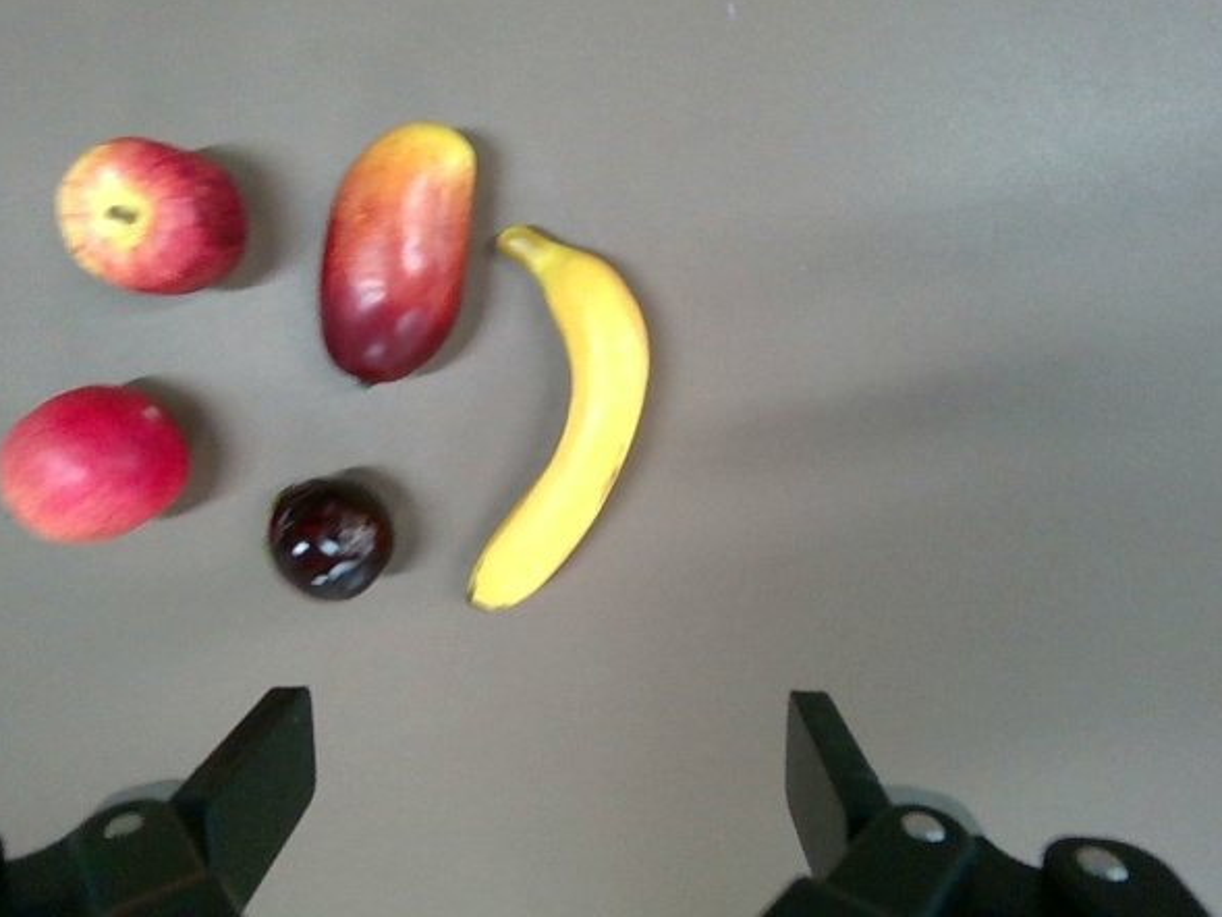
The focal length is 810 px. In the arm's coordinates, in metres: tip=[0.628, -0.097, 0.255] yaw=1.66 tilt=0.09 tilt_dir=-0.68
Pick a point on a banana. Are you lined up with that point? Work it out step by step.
Banana: at (575, 420)
Where the gripper would land: (609, 485)
Error right in the image ≈ -0.015 m
Error up in the image ≈ 0.031 m
Image right, in the arm's axes = (cos(yaw), sin(yaw)) = (cos(1.66), sin(1.66)) = (-0.089, 0.996)
Image up, in the arm's axes = (-sin(yaw), cos(yaw)) = (-0.996, -0.089)
Move = error right × image right + error up × image up = -0.015 × (-0.089, 0.996) + 0.031 × (-0.996, -0.089) = (-0.030, -0.018) m
Target = tip + move = (0.628, -0.097) + (-0.030, -0.018) = (0.598, -0.115) m
Length of the move = √((-0.030)² + (-0.018)²) = 0.035 m
Lined up (within 0.02 m)? 0.035 ≥ 0.02, so no
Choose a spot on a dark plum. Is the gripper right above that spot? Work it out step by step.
Dark plum: at (332, 538)
Where the gripper would land: (609, 485)
Error right in the image ≈ -0.130 m
Error up in the image ≈ -0.021 m
Image right, in the arm's axes = (cos(yaw), sin(yaw)) = (cos(1.66), sin(1.66)) = (-0.089, 0.996)
Image up, in the arm's axes = (-sin(yaw), cos(yaw)) = (-0.996, -0.089)
Move = error right × image right + error up × image up = -0.130 × (-0.089, 0.996) + (-0.021) × (-0.996, -0.089) = (0.032, -0.128) m
Target = tip + move = (0.628, -0.097) + (0.032, -0.128) = (0.660, -0.225) m
Length of the move = √(0.032² + (-0.128)²) = 0.132 m
Lined up (within 0.02 m)? 0.132 ≥ 0.02, so no
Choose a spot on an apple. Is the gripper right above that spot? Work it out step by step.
Apple: at (150, 214)
Where the gripper would land: (609, 485)
Error right in the image ≈ -0.194 m
Error up in the image ≈ 0.128 m
Image right, in the arm's axes = (cos(yaw), sin(yaw)) = (cos(1.66), sin(1.66)) = (-0.089, 0.996)
Image up, in the arm's axes = (-sin(yaw), cos(yaw)) = (-0.996, -0.089)
Move = error right × image right + error up × image up = -0.194 × (-0.089, 0.996) + 0.128 × (-0.996, -0.089) = (-0.110, -0.205) m
Target = tip + move = (0.628, -0.097) + (-0.110, -0.205) = (0.518, -0.302) m
Length of the move = √((-0.110)² + (-0.205)²) = 0.233 m
Lined up (within 0.02 m)? 0.233 ≥ 0.02, so no
